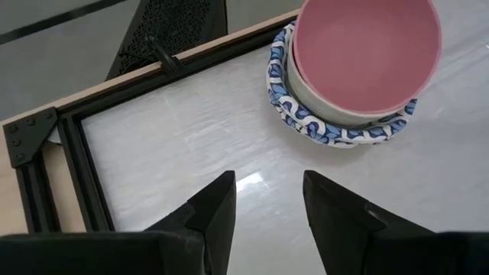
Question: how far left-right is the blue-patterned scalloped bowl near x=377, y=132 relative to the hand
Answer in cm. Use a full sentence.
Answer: Lining my fingers up with the blue-patterned scalloped bowl near x=377, y=132 takes a sideways move of 13.5 cm right.

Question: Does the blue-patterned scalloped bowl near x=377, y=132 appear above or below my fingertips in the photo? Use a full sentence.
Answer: The blue-patterned scalloped bowl near x=377, y=132 appears above the fingertips in the photo.

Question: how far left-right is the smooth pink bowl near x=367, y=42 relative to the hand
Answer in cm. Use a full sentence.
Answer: Lining my fingers up with the smooth pink bowl near x=367, y=42 takes a sideways move of 13.3 cm right.

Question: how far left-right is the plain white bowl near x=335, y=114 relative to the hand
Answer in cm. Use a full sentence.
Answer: Lining my fingers up with the plain white bowl near x=335, y=114 takes a sideways move of 8.2 cm right.

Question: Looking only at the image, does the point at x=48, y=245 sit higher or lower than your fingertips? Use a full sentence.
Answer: The point at x=48, y=245 is lower in the image.

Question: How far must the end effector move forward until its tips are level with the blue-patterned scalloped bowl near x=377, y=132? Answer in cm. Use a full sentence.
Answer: The fingertips would draw even with the blue-patterned scalloped bowl near x=377, y=132 after a forward move of 16.5 cm.

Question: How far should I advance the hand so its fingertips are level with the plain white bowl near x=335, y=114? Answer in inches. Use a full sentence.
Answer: The approach-axis offset between the TCP and the plain white bowl near x=335, y=114 is 6.2 in.

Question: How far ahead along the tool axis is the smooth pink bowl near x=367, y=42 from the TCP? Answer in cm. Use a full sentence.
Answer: The fingertips would draw even with the smooth pink bowl near x=367, y=42 after a forward move of 21.9 cm.

